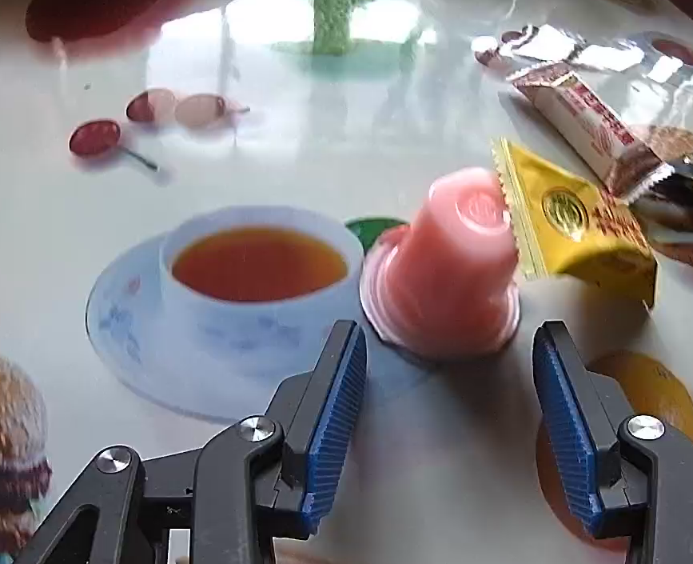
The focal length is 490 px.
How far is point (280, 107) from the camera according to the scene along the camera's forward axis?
174mm

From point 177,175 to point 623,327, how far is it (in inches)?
6.22

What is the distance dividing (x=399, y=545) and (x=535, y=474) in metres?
0.042

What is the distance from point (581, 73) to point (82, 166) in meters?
0.227

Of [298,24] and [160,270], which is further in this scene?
[298,24]

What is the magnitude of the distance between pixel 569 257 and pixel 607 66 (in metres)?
0.172

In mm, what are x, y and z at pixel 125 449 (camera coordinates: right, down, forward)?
(-42, 31, 81)

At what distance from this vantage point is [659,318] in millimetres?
148

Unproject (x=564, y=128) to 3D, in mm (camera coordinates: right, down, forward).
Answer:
(87, -61, 177)

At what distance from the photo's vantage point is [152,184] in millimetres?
154

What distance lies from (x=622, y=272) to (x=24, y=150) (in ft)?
0.702

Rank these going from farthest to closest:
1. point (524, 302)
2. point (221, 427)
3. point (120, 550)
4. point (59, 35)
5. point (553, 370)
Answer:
point (59, 35)
point (524, 302)
point (221, 427)
point (553, 370)
point (120, 550)

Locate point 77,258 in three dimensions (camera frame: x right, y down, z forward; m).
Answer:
(-0.086, -0.004, 0.139)

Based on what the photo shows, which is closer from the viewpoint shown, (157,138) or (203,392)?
(203,392)

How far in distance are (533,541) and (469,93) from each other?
0.555 feet

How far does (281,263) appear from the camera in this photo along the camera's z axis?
146mm

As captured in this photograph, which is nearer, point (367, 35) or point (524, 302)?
point (524, 302)

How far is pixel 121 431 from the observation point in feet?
0.393

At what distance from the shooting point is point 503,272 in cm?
10.9

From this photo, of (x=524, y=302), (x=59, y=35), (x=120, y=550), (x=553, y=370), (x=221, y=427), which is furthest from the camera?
(x=59, y=35)

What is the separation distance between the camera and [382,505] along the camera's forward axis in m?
0.118

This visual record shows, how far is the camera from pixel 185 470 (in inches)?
3.24

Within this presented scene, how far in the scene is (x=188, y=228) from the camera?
148 mm
